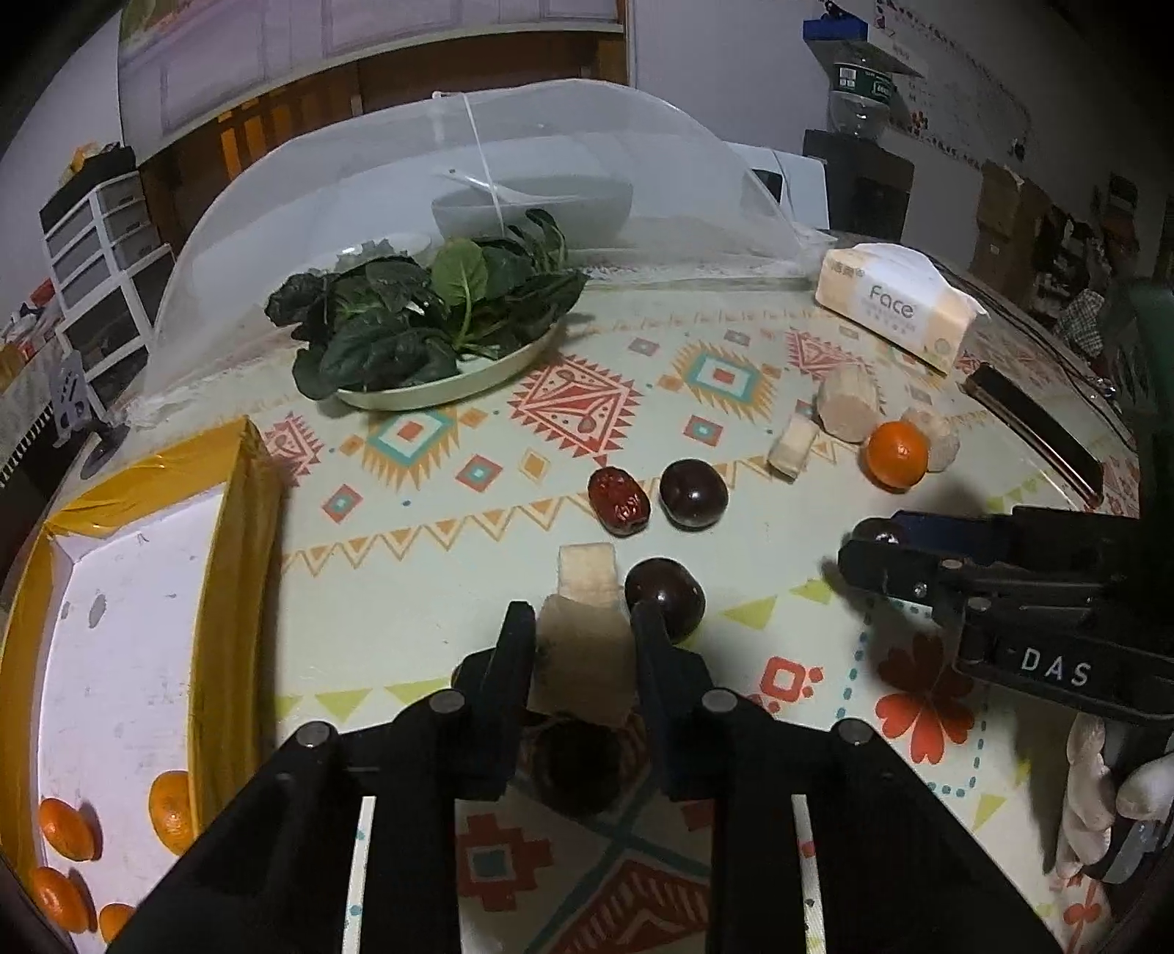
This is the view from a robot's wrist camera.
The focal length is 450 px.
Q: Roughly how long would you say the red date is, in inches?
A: Roughly 1.2 in
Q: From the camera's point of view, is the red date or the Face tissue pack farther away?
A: The Face tissue pack
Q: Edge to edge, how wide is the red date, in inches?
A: Roughly 0.8 in
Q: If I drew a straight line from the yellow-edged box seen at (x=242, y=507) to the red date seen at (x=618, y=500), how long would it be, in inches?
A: Roughly 6.4 in
